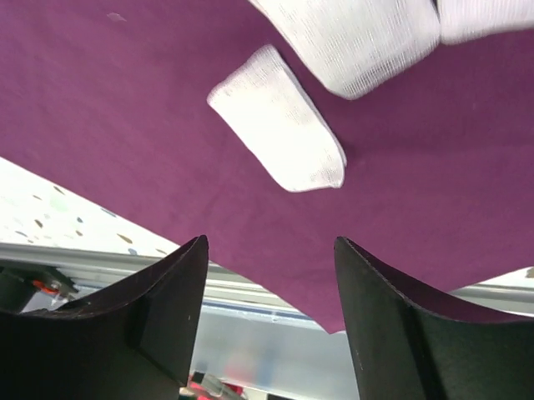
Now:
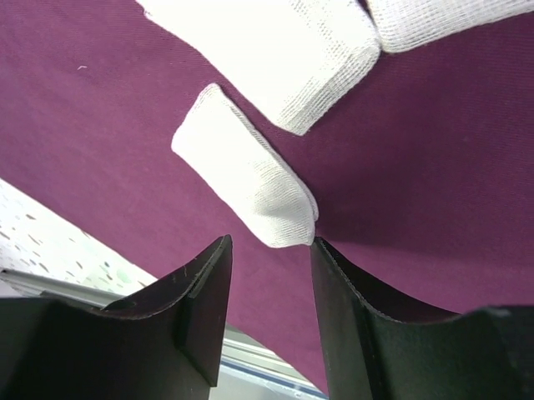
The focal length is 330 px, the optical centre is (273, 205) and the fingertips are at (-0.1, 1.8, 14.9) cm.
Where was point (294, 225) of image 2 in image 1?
[322, 172]
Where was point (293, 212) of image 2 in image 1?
[323, 162]
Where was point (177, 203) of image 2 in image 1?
[194, 155]
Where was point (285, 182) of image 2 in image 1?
[321, 137]
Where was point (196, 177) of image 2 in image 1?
[226, 129]
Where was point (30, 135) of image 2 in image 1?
[12, 82]
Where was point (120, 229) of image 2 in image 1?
[112, 182]
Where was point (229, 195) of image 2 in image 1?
[257, 147]
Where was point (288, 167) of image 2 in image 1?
[325, 123]
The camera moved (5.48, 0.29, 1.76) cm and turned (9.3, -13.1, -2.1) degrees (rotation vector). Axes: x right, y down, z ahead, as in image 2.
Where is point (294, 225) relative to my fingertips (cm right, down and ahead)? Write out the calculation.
Match in image 1: (322, 172)
Lens distortion: small
Corrected for the turn = (322, 172) rotated by (-9.3, 13.1, 2.1) degrees = (403, 229)
Shift in x = 403 - 294 = 109 px
Pixels from centre = 403 - 273 = 130 px
Depth = (focal length · move right - pixels from centre · move ahead) / shift = (330 · 5.48 - 130 · 1.76) / 109 = (1808.4 - 228.8) / 109 = 1579.6 / 109 = 14.5 cm
Right of the camera = (x - centre x) · depth / focal length = (294 - 273) · 14.5 / 330 = 0.9 cm
Down from the camera = (y - centre y) · depth / focal length = (225 - 205) · 14.5 / 330 = 0.9 cm
From the fingertips = (right, down, depth) - fingertips = (0.9, 0.9, 14.5) - (-0.1, 1.8, 14.9) = (1.0, -0.9, -0.4) cm
Is that point where the fingertips would close? yes
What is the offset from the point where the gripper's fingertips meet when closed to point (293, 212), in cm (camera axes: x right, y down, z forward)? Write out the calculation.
Match in image 1: (323, 162)
Lens distortion: small
Corrected for the turn = (323, 162) rotated by (-9.3, 13.1, 2.1) degrees = (405, 218)
Shift in x = 405 - 293 = 112 px
Pixels from centre = 405 - 273 = 132 px
Depth = (focal length · move right - pixels from centre · move ahead) / shift = (330 · 5.48 - 132 · 1.76) / 112 = (1808.4 - 232.32) / 112 = 1576.08 / 112 = 14.1 cm
Right of the camera = (x - centre x) · depth / focal length = (293 - 273) · 14.1 / 330 = 0.9 cm
Down from the camera = (y - centre y) · depth / focal length = (212 - 205) · 14.1 / 330 = 0.3 cm
From the fingertips = (right, down, depth) - fingertips = (0.9, 0.3, 14.1) - (-0.1, 1.8, 14.9) = (1.0, -1.5, -0.8) cm
Is that point where the fingertips would close? maybe
